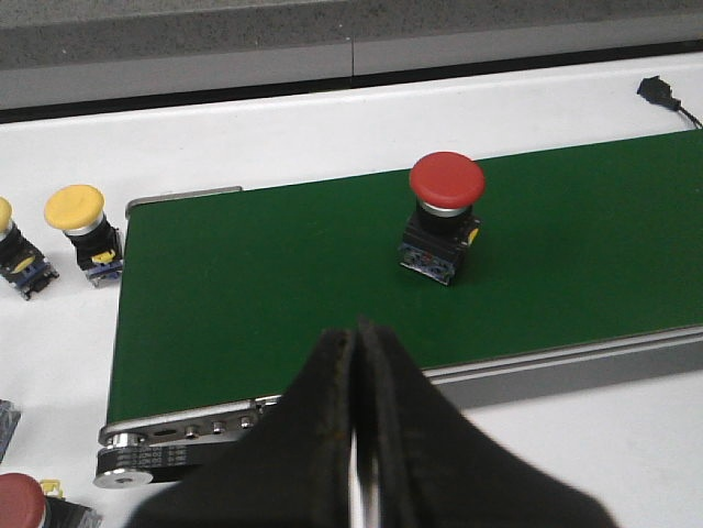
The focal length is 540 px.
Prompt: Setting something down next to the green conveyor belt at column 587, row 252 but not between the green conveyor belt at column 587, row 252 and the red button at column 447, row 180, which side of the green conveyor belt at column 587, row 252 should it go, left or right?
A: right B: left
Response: A

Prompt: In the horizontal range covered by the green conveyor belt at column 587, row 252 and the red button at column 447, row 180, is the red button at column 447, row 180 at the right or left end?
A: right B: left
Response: B

